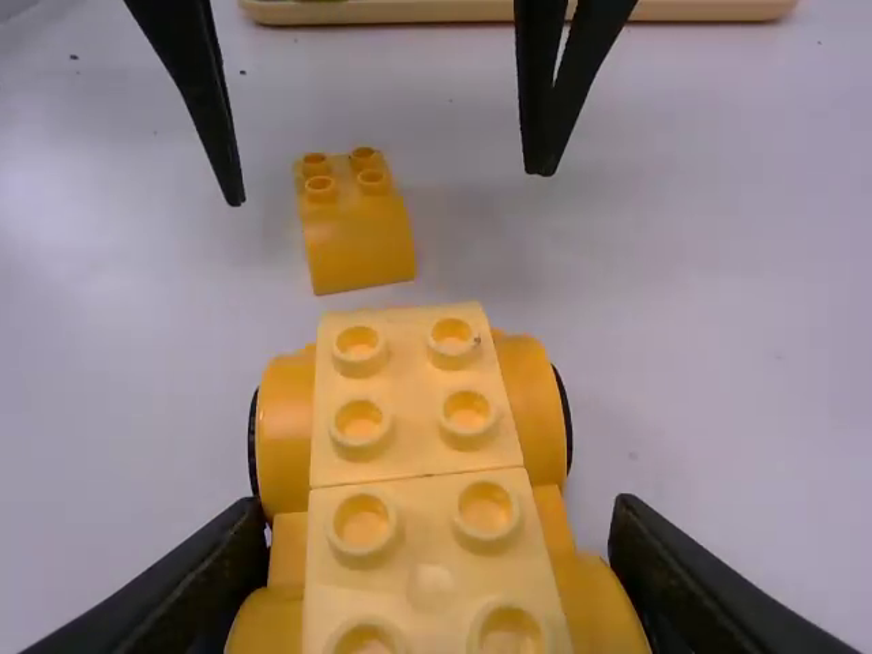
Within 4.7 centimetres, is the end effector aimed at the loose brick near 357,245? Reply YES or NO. YES.
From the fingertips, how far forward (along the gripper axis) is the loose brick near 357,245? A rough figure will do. 0.08 metres.
